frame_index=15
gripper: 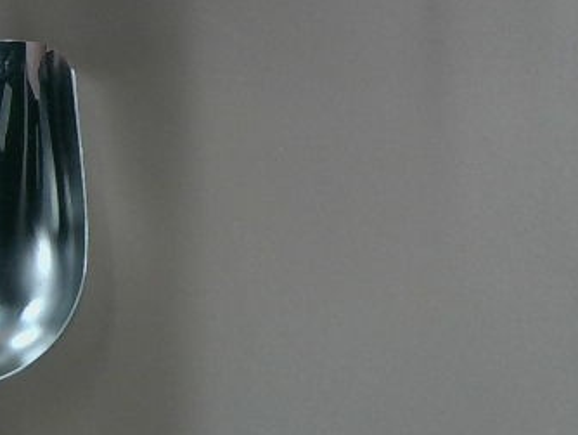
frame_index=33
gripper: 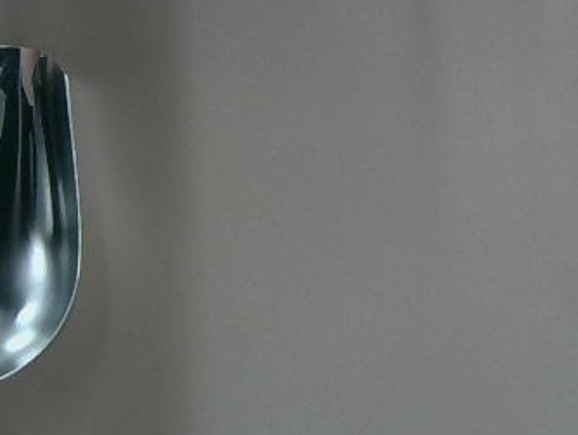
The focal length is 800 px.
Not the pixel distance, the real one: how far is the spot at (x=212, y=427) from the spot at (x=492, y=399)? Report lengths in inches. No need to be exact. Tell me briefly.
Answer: Best guess: 5 inches.
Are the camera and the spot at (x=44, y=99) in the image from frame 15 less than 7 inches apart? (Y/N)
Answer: N
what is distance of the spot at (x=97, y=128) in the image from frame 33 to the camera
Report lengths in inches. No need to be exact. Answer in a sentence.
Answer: I'd estimate 14 inches.
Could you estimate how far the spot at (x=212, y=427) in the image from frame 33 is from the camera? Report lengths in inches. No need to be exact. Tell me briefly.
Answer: About 15 inches.
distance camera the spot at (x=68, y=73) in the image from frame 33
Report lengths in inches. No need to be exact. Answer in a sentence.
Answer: The spot at (x=68, y=73) in the image from frame 33 sits about 14 inches away.
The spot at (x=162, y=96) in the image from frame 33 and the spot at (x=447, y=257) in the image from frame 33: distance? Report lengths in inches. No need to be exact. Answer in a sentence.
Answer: I'd say 6 inches.
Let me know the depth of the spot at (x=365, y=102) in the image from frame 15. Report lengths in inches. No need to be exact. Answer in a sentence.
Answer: It's roughly 14 inches from the lens.
